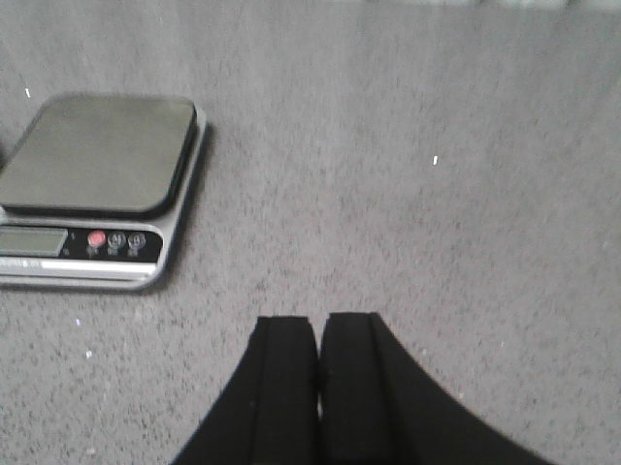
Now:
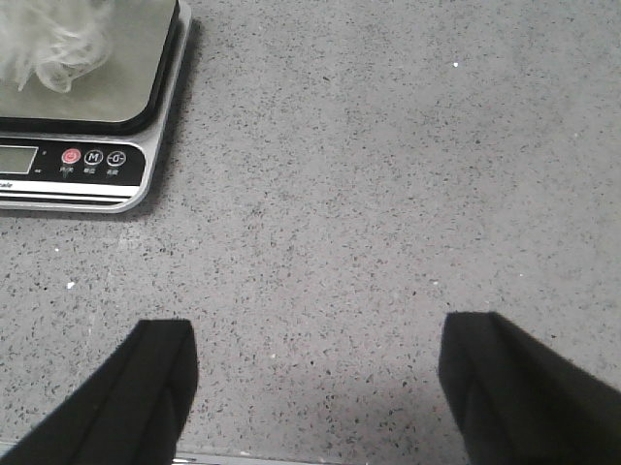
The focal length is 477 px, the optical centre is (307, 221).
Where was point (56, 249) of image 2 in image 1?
[77, 322]
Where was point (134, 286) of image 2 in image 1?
[147, 355]
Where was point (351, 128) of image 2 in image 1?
[345, 213]
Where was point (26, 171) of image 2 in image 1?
[56, 253]
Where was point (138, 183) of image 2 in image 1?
[155, 262]
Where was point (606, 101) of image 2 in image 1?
[570, 190]
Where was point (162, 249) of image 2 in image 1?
[174, 321]
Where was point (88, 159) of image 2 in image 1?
[112, 241]
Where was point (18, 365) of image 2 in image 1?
[37, 429]
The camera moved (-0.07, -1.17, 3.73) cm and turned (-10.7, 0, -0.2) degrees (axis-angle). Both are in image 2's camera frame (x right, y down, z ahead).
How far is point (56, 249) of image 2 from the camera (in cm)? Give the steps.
In image 1: (77, 322)
Lens distortion: small
Corrected for the turn = (77, 322) rotated by (10.7, 0, 0.2) degrees = (82, 231)
Disparity in x = 82 - 56 = 26 px
Pixels from centre = 82 - 307 = -225 px
Depth = (focal length * move right - pixels from centre * move ahead) / disparity = (477 * (-0.07) - (-225) * 3.73) / 26 = (-33.39 - (-839.25)) / 26 = 805.86 / 26 = 31.0 cm
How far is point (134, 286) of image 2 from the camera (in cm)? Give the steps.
In image 1: (147, 355)
Lens distortion: small
Corrected for the turn = (147, 355) rotated by (10.7, 0, 0.2) degrees = (152, 262)
Disparity in y = 262 - 286 = -24 px
Pixels from centre = 262 - 221 = 41 px
Depth = (focal length * move down - pixels from centre * move ahead) / disparity = (477 * (-1.17) - 41 * 3.73) / (-24) = (-558.09 - 152.93) / (-24) = -711.02 / (-24) = 29.6 cm
